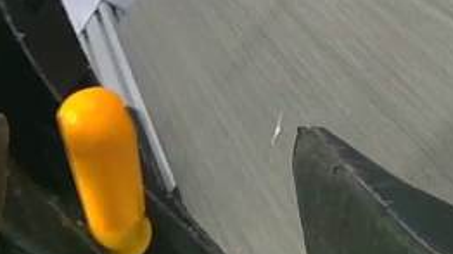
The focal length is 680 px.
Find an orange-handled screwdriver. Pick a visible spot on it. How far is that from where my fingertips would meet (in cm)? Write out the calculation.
Where the fingertips would meet: at (149, 133), depth: about 14.9 cm
Orange-handled screwdriver: at (95, 121), depth: about 15.0 cm
Ahead = object depth - fingertip depth = 15.0 - 14.9 = 0.1 cm
Right of the fingertips: about -1.2 cm
Down from the fingertips: about -0.2 cm
Distance = sqrt(ahead^2 + right^2 + down^2) = sqrt(0.1^2 + (-1.2)^2 + (-0.2)^2) = 1.2 cm
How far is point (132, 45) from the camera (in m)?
0.694
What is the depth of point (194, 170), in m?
0.518
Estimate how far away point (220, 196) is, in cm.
47.9
